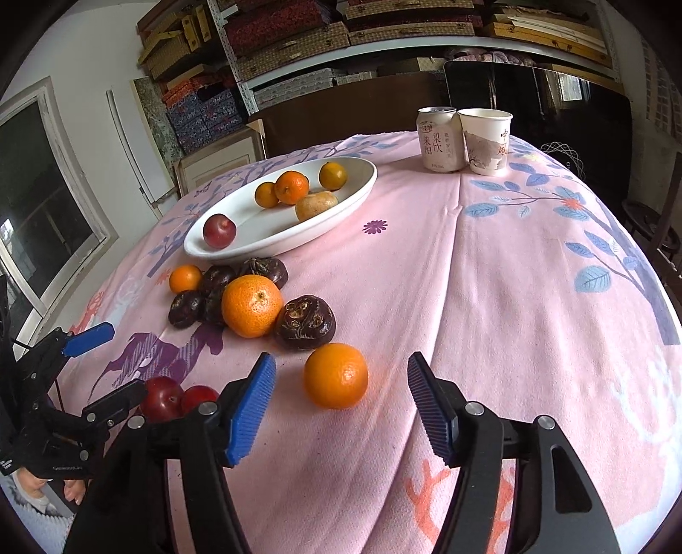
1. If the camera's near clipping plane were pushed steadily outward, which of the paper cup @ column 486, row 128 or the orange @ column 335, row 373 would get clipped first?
The orange.
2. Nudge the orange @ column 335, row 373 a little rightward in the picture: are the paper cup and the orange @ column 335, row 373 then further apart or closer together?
Closer together.
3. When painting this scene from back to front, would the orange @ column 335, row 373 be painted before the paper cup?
No.
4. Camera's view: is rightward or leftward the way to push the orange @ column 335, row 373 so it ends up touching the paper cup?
Rightward.
